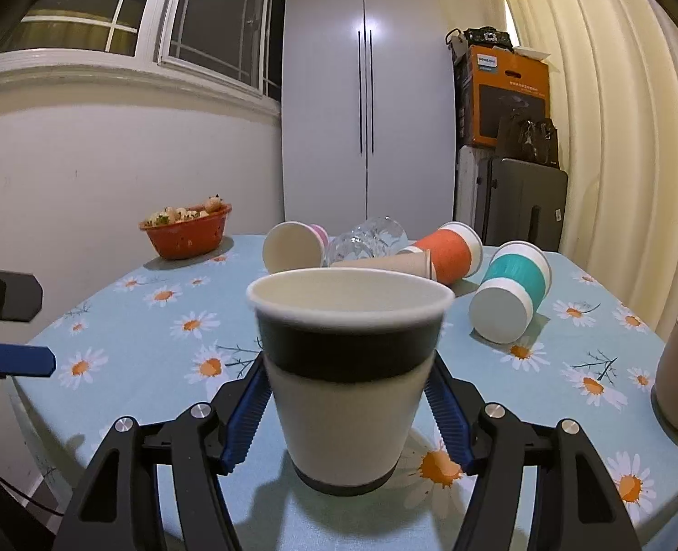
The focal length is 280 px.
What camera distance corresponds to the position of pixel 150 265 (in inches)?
16.76

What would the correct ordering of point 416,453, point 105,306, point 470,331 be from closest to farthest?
point 416,453
point 470,331
point 105,306

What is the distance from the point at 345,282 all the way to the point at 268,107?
1.575 metres

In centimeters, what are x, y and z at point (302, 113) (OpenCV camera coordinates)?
(-21.8, -94.9, 144.1)

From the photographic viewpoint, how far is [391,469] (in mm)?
106

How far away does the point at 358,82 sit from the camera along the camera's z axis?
51.64 inches

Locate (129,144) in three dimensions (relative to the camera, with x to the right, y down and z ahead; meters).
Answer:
(-0.590, -0.374, 0.560)

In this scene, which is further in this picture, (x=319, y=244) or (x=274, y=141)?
(x=274, y=141)

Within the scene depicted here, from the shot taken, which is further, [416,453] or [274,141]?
[274,141]

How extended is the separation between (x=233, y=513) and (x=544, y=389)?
0.698 feet

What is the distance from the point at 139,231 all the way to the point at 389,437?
85.5 centimetres

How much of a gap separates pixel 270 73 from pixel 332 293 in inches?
68.54

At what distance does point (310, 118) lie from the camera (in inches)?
56.92

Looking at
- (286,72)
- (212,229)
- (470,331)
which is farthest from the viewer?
(286,72)

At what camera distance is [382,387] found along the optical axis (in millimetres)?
78

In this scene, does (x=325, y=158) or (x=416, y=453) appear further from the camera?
(x=325, y=158)

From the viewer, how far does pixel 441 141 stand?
1.361 meters

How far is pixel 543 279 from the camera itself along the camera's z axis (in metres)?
0.211

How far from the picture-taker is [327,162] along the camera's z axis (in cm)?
152.8

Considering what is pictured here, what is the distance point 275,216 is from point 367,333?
1.658 m

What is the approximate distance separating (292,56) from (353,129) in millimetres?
640

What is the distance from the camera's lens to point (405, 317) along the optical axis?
0.242 feet

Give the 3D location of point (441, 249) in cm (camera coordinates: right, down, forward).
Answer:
(10.8, -2.8, 28.4)
